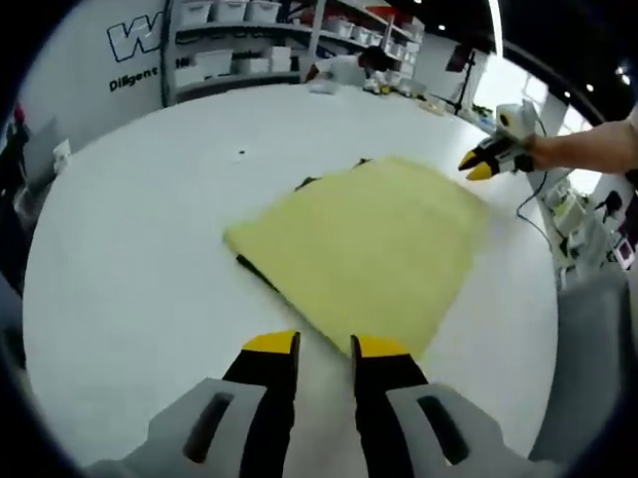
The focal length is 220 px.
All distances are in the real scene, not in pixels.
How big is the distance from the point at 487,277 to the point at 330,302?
0.677 feet

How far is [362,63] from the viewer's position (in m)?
1.300

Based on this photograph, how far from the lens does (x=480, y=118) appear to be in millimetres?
2339

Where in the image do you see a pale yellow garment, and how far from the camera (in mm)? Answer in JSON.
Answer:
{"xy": [364, 243], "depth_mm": 217}

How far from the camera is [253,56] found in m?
1.841

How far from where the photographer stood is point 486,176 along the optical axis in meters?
0.281

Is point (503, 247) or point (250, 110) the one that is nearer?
point (503, 247)

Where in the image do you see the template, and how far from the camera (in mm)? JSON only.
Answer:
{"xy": [253, 268], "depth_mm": 181}

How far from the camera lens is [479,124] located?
7.176ft

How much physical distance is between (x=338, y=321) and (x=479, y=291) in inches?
6.78

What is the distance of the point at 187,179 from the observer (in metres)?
0.258

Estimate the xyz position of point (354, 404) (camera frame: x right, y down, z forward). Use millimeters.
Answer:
(23, 115, 118)

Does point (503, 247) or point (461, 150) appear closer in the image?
point (503, 247)

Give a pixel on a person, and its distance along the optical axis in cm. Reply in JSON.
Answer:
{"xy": [354, 63], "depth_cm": 131.7}

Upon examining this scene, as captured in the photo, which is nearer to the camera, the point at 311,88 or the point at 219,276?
the point at 219,276

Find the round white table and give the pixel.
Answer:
[138,258]

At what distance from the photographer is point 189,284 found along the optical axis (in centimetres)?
16.2

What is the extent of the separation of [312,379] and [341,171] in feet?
0.904

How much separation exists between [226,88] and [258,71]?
450mm

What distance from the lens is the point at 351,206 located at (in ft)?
0.835

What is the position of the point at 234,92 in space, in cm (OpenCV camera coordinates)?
(-35.6, -60.1, 69.9)
